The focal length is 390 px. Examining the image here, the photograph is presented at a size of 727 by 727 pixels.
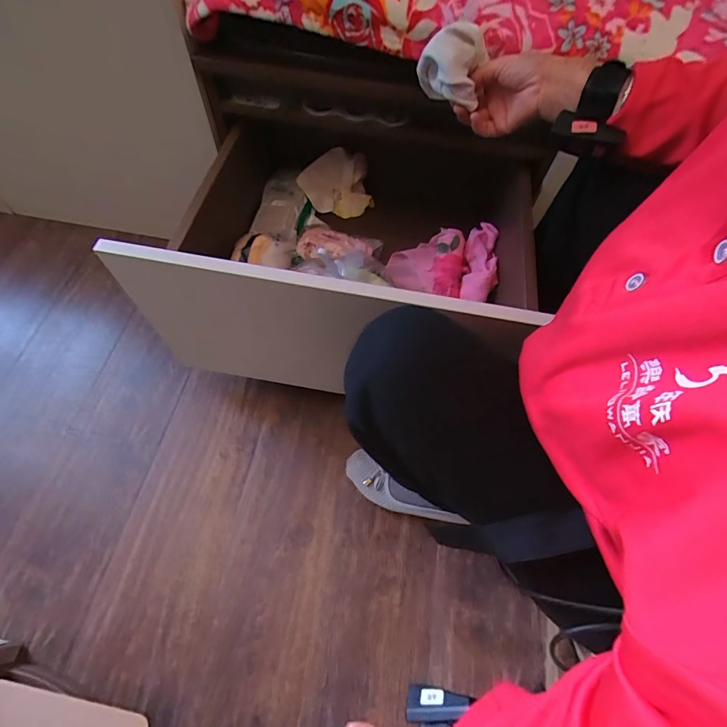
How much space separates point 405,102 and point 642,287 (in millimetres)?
492

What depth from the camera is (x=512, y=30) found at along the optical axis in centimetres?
48.3

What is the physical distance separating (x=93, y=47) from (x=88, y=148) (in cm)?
34.4

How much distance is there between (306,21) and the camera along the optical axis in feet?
1.708

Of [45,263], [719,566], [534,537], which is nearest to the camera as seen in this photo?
[719,566]

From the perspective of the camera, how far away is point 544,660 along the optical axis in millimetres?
579

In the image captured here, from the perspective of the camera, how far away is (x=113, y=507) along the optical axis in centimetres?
65.1

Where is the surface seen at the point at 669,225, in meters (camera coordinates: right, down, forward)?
(0.193, -0.087, 0.244)

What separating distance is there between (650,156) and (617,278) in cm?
23.3

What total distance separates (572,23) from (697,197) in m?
0.405

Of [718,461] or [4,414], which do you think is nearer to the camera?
[718,461]

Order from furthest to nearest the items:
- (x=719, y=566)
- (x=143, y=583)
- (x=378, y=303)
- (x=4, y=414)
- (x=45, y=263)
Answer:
1. (x=45, y=263)
2. (x=4, y=414)
3. (x=143, y=583)
4. (x=378, y=303)
5. (x=719, y=566)

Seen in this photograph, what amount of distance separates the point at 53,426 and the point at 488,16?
3.061ft

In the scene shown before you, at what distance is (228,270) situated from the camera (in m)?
0.448

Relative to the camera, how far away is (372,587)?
612 mm

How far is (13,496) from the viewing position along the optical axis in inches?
25.73

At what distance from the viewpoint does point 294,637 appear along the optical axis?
581 mm

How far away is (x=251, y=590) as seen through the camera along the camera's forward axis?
1.979 ft

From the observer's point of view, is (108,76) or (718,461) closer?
(718,461)

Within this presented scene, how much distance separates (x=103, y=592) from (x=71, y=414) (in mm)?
321

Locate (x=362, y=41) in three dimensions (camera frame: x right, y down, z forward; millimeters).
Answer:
(-1, -429, 517)

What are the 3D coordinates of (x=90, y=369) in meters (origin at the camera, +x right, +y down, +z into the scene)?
(-0.537, 0.012, 0.763)

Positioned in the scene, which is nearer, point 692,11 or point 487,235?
point 692,11
